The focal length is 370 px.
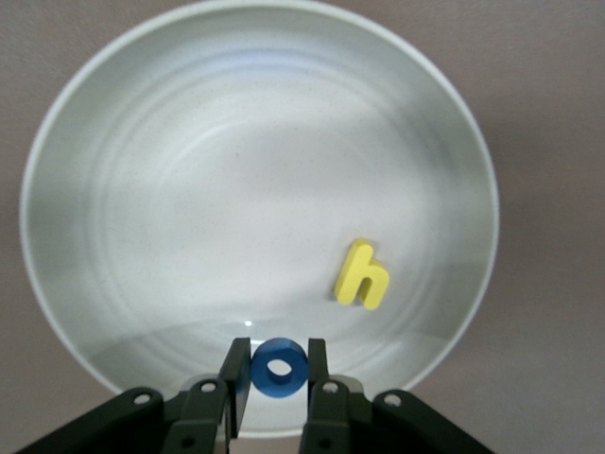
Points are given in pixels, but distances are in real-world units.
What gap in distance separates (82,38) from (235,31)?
0.063 meters

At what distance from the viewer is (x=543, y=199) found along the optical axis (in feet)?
0.600

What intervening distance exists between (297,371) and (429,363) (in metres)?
0.075

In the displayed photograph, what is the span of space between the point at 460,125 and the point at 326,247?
0.079 m

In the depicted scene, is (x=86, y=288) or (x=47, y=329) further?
(x=47, y=329)

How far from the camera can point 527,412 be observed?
23.3cm

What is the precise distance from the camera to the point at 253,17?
0.128 meters

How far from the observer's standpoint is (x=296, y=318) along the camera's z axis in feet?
0.624

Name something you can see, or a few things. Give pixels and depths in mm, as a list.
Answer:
- beige plate (189,188): 163 mm

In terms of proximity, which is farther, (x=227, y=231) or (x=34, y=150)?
(x=227, y=231)

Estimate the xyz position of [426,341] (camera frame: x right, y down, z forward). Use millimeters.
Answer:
(62, 58, 186)

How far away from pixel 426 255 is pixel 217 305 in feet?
0.351

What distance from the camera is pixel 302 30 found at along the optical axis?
0.436 ft

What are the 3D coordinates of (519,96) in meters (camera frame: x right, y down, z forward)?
(0.097, -0.060, 0.165)

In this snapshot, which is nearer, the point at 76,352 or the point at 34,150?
the point at 34,150

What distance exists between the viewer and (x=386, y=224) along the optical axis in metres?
0.176

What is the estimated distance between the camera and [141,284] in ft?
0.576

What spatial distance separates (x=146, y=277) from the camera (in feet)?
0.574
